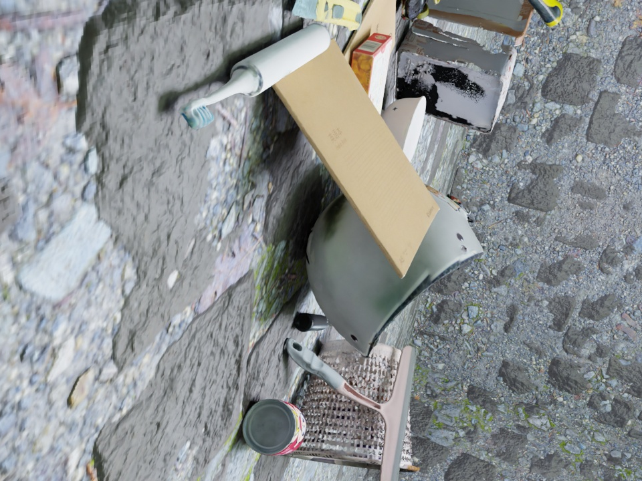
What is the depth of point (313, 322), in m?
0.918
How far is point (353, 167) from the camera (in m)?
0.578
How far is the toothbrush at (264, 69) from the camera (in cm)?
46.2
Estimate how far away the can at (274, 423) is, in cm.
77.6
